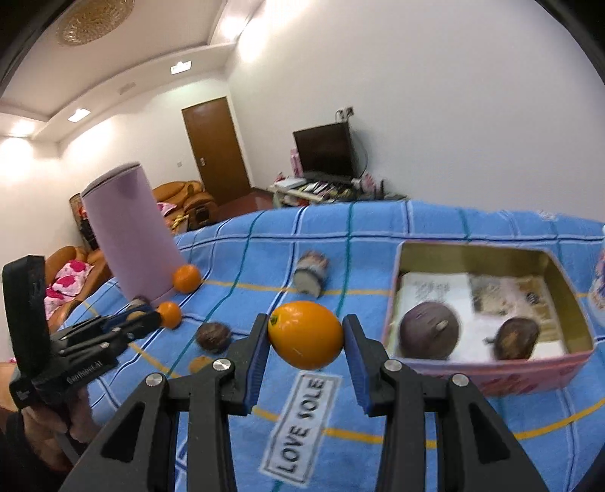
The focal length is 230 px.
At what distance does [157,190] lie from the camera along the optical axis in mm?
3198

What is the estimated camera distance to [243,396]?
64 millimetres

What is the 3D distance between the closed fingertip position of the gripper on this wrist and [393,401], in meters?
0.075

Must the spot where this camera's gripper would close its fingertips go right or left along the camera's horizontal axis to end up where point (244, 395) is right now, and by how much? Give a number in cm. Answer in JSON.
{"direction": "left", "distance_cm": 2.1}

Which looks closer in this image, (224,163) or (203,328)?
(203,328)

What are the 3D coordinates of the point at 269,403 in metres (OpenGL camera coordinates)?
(-0.028, -0.115, -0.162)

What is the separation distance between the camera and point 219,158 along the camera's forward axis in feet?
12.757

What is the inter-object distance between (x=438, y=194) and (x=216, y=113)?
13.607ft

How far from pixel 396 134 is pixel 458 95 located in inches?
20.95

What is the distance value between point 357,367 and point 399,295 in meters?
0.172

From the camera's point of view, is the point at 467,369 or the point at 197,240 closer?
the point at 467,369

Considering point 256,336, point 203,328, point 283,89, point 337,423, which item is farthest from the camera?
point 283,89

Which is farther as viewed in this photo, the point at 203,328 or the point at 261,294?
the point at 261,294

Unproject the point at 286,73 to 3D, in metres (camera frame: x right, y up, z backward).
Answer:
(-0.184, 1.954, -1.842)

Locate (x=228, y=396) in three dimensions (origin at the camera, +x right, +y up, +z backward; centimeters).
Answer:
(-2.5, -4.4, -6.3)

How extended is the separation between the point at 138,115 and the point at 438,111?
453.5 centimetres

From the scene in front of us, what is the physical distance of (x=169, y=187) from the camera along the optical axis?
3268 mm

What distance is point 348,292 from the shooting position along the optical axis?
10.32 inches

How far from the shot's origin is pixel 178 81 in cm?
287.3

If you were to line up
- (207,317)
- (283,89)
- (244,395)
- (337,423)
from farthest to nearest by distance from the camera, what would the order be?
(283,89), (207,317), (337,423), (244,395)

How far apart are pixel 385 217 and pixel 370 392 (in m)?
0.258

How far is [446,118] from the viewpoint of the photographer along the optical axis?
894 mm

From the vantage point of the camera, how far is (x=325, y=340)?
0.103 m

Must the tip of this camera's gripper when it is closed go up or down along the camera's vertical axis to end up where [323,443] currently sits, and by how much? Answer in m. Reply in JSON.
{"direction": "down", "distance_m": 0.090}

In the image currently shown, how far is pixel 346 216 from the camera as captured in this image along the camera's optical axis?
31.0cm

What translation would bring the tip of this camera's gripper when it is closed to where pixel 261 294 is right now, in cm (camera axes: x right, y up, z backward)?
(-5.7, -0.6, -16.4)

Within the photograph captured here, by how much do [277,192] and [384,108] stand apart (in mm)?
1524
